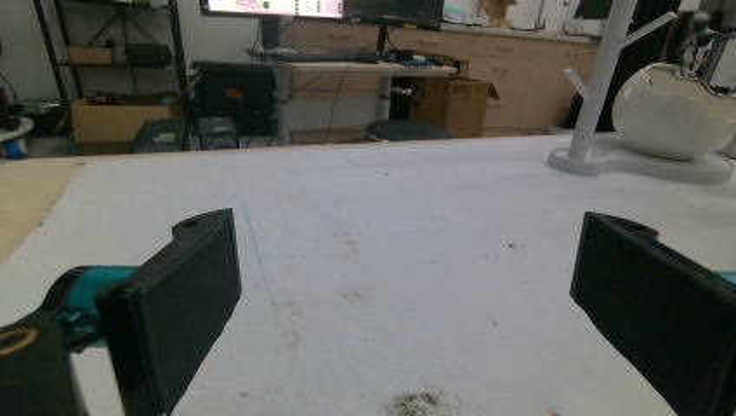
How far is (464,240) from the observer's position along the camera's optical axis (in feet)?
0.930

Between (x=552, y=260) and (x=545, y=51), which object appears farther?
(x=545, y=51)

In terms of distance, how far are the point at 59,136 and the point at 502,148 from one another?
2644 mm

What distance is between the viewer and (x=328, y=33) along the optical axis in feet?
6.160

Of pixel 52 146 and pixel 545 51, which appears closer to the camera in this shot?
pixel 52 146

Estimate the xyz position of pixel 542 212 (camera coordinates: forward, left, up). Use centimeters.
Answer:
(35.5, -16.7, -0.5)

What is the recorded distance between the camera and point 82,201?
11.44 inches

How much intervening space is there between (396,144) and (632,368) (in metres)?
0.424

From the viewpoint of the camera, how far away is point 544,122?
2721 mm

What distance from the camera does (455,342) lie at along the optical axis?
179 millimetres

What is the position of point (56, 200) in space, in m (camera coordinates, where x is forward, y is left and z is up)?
(0.289, 0.241, 0.006)

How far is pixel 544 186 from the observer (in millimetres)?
421

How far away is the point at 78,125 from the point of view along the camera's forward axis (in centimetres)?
197.4

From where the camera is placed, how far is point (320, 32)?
186.2cm

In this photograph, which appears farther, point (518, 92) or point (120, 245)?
point (518, 92)

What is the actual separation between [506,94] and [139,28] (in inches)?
94.86

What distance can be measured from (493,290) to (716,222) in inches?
11.53
